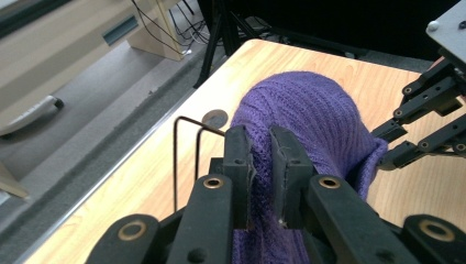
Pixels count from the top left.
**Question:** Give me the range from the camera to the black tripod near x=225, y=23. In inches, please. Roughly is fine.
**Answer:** 52 inches

